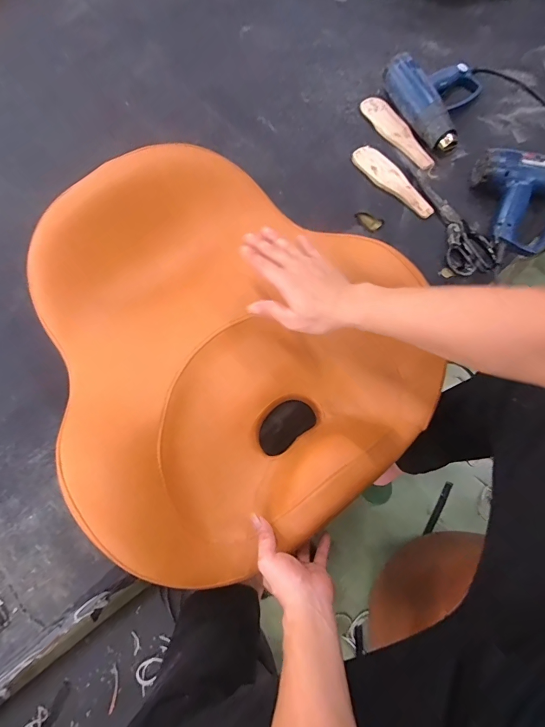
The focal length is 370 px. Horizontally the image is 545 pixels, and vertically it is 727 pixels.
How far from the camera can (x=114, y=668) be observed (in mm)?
739

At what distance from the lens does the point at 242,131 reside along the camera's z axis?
0.847 m

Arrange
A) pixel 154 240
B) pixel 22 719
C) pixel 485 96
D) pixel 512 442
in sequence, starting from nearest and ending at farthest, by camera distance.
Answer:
pixel 512 442 < pixel 154 240 < pixel 22 719 < pixel 485 96

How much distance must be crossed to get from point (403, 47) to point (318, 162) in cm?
45.3

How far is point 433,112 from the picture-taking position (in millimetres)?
774

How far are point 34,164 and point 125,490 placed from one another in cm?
85.2

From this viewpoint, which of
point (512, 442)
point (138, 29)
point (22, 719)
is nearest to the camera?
point (512, 442)

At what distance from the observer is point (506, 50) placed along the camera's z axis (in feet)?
2.943

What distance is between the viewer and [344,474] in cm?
52.4

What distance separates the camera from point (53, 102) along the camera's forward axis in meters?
0.916

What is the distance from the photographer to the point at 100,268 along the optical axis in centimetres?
51.9

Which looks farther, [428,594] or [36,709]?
[36,709]

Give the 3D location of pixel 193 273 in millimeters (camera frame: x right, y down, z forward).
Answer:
(-121, -138, 561)

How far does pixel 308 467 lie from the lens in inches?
21.05

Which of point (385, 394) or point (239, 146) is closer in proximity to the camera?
point (385, 394)

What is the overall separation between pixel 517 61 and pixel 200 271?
993mm

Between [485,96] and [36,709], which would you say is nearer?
[36,709]

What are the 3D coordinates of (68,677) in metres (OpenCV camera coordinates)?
(-0.402, 0.619, 0.722)

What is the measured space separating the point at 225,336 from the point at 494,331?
0.350 meters

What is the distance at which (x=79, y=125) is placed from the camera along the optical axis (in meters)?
0.901

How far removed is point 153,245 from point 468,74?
2.770 feet

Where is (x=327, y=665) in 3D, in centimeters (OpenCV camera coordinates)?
(5.6, 30.7, 37.2)

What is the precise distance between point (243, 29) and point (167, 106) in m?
0.288
